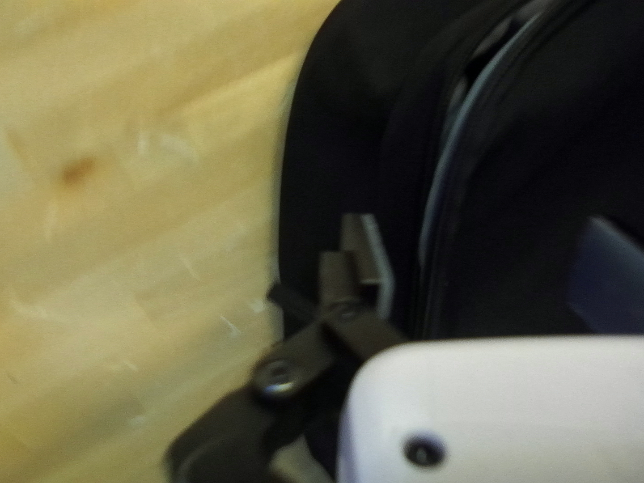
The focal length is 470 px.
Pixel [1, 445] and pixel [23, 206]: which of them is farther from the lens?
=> pixel [1, 445]
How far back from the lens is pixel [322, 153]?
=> 10.8 inches
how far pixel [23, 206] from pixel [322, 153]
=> 6.6 inches
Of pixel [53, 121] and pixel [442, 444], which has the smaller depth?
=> pixel [442, 444]
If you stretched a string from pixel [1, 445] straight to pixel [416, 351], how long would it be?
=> 12.4 inches
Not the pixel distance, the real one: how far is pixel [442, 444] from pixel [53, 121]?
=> 9.5 inches
